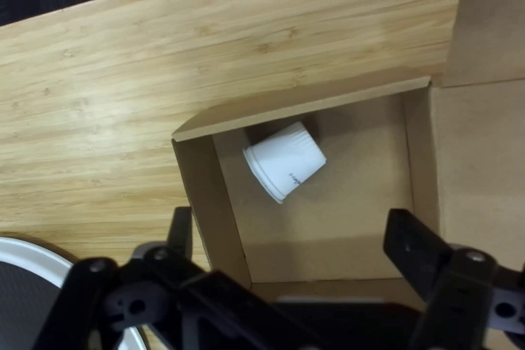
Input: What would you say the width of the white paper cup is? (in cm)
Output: To grasp the white paper cup, the gripper must open about 4.7 cm.
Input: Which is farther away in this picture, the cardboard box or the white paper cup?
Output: In this photo, of the cardboard box and the white paper cup, the more distant one is the cardboard box.
